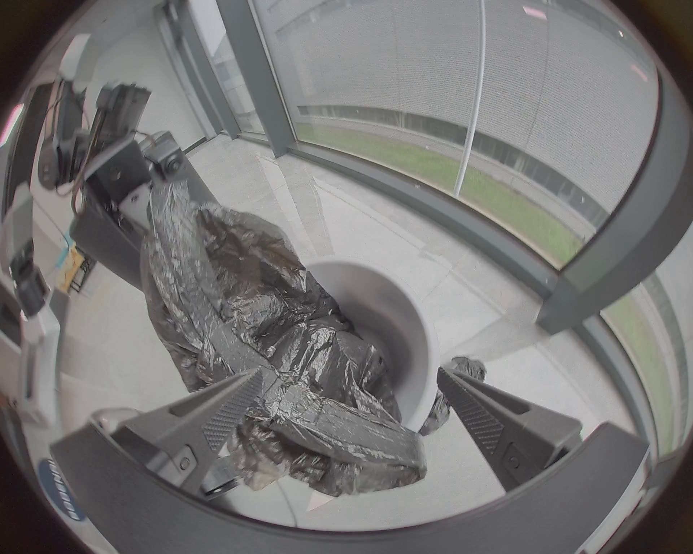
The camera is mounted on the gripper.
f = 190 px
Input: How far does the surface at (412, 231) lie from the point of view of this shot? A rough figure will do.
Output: 531 mm
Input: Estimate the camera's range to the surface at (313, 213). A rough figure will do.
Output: 630 mm
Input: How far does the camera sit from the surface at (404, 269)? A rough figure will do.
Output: 466 mm
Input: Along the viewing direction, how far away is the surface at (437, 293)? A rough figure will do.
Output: 417 mm
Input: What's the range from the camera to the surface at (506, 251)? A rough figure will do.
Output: 397 mm
